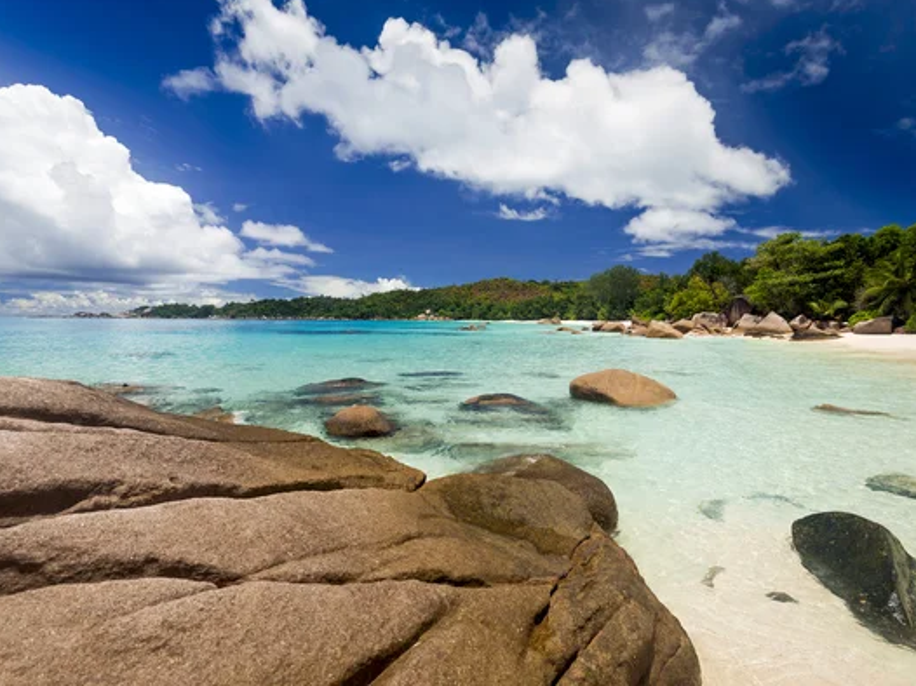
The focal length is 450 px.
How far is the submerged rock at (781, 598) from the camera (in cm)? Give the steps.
Edge pixels: (766, 597), (797, 600)
Actual span ~ 33.2 cm
Span in the image = sqrt((797 - 766)**2 + (600 - 597)**2) = 31 px
Depth = focal length * actual span / span in the image = 450 * 33.2 / 31 = 481.9 cm
